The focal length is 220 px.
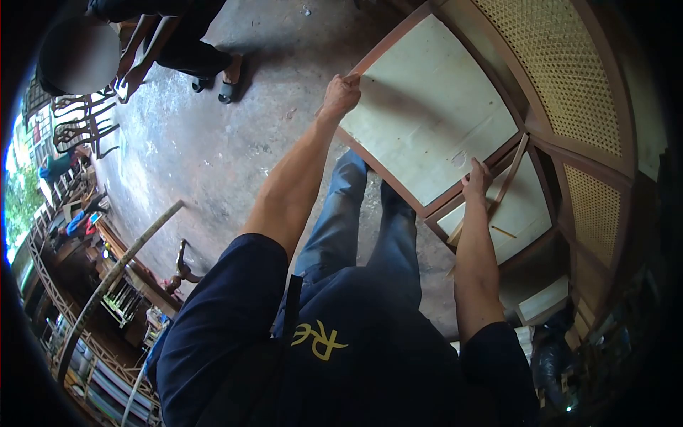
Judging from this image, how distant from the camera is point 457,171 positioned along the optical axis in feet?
1.891

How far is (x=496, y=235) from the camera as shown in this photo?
0.647 m

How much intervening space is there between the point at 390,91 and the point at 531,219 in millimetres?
701

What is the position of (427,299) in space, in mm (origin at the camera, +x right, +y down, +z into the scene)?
(734, 776, 1580)

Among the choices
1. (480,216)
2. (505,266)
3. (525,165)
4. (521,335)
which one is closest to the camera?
(480,216)

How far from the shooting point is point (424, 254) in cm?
132.2

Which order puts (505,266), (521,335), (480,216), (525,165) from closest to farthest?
(480,216)
(525,165)
(505,266)
(521,335)

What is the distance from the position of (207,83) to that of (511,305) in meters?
2.211

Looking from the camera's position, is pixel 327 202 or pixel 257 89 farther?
pixel 257 89

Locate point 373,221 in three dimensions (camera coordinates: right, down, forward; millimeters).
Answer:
(207, 95, 1269)

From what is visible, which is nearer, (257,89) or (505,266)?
(505,266)

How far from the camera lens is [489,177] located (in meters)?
0.468

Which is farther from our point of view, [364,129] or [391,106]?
[364,129]

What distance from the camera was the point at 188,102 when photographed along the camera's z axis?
3.510 ft

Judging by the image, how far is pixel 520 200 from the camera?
568mm

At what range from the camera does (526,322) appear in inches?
39.38

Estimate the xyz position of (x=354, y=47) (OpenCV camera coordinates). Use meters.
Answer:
(0.071, -0.690, 0.774)

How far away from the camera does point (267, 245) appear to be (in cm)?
23.5

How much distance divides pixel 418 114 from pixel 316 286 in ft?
1.628

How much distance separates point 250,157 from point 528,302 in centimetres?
194.7

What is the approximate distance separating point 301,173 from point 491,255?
0.377 m

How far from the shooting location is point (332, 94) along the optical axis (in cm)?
41.9

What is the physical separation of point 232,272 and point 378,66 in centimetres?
53.2
